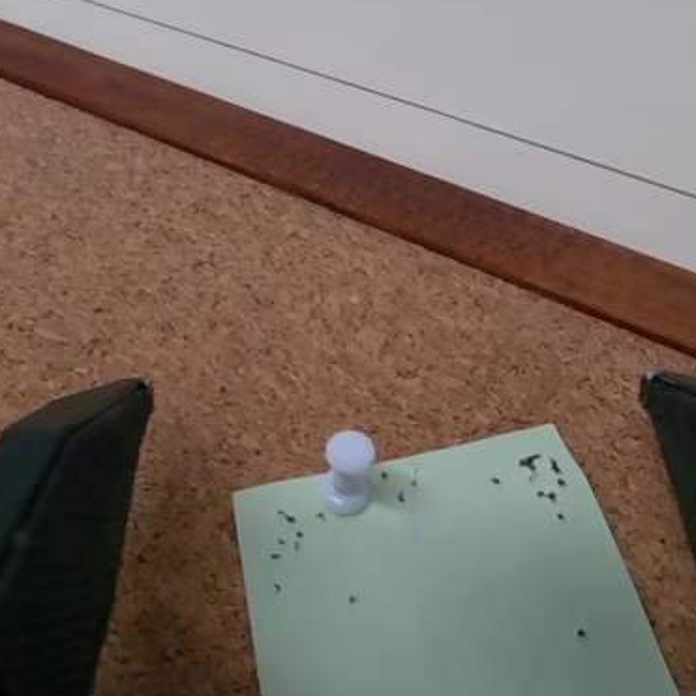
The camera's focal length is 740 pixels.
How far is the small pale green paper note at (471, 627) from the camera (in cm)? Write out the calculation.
Actual size ~ 5.3 cm
Endpoints: (257, 659), (641, 602)
Apparent size = sqrt((641 - 257)**2 + (659 - 602)**2) = 388 px
Distance from the camera = focal length * actual size / apparent size = 740 * 5.3 / 388 = 10.1 cm
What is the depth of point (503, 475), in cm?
11.4
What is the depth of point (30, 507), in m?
0.067
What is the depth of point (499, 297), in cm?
13.9
